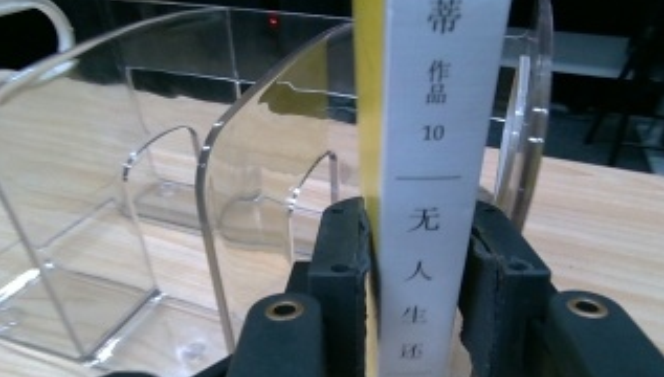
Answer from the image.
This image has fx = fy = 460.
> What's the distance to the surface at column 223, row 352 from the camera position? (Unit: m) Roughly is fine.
0.21 m.
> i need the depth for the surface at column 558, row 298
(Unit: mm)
67 mm.
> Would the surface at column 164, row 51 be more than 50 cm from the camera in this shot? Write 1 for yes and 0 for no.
0
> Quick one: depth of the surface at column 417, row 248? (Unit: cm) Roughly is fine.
8 cm.
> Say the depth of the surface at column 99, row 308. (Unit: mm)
217 mm.
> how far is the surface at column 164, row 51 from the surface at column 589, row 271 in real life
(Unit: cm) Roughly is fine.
26 cm.
